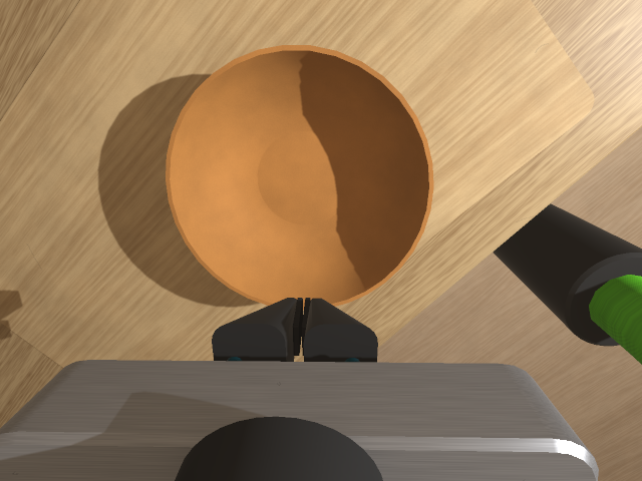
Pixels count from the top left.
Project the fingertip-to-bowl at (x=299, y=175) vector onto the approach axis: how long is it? About 163 mm.
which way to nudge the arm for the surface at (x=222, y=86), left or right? Left.
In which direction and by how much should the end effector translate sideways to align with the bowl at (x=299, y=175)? 14 mm left.
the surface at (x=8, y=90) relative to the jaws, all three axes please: 244 mm left, 96 mm up, 174 mm forward.
